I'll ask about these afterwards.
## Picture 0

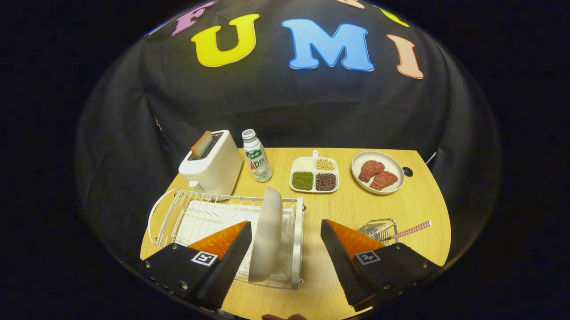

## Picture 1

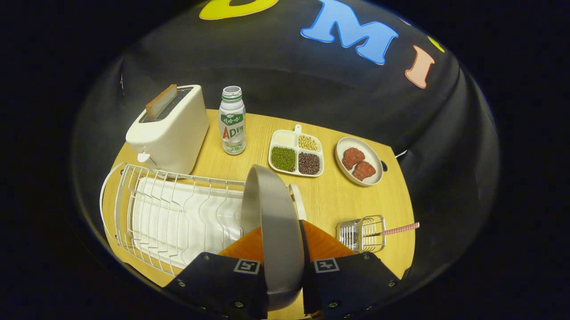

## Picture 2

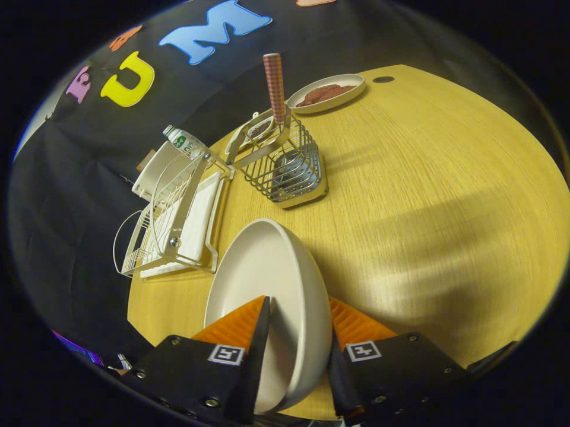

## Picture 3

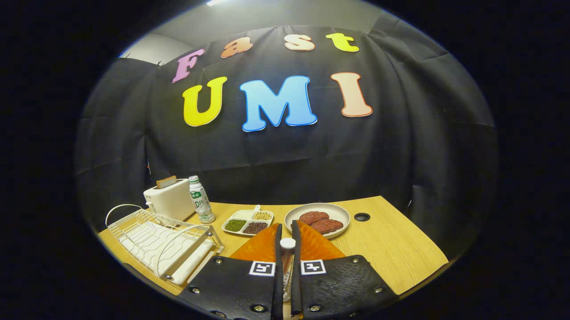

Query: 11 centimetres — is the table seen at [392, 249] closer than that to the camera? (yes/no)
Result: No.
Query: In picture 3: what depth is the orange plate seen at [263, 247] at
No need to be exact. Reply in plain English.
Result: I'd say 9 centimetres.
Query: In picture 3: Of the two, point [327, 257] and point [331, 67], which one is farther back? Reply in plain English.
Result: The farther one is point [331, 67].
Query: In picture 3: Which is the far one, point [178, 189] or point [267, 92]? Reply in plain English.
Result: Point [267, 92] is the more distant one.
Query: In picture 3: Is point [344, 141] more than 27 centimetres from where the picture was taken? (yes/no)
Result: Yes.
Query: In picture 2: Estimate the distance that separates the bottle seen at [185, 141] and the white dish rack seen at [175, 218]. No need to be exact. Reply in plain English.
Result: Around 34 centimetres.
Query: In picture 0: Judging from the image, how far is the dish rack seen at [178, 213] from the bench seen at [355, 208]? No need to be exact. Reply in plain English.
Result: Approximately 59 centimetres.
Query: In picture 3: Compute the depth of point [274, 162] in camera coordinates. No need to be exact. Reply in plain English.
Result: That's 66 centimetres.
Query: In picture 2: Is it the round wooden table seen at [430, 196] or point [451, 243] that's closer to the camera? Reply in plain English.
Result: That would be point [451, 243].
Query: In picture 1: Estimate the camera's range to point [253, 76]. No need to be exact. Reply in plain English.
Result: It's 39 centimetres away.
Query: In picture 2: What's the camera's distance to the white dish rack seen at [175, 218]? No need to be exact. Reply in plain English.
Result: That's 25 centimetres.
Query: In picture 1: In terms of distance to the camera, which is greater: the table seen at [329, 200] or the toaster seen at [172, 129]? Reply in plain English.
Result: The table is further away.
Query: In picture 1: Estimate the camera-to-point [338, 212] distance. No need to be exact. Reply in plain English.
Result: Approximately 34 centimetres.
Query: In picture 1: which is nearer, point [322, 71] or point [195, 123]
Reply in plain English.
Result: That would be point [195, 123].
